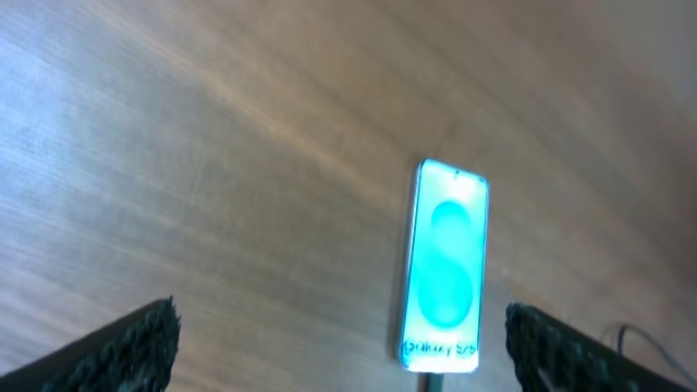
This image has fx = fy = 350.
Question: Measure the sideways offset of the phone from the jaws. (Unit: meters) Roughly is fine. Reply in plain English.
Answer: Should be 0.07 meters right.

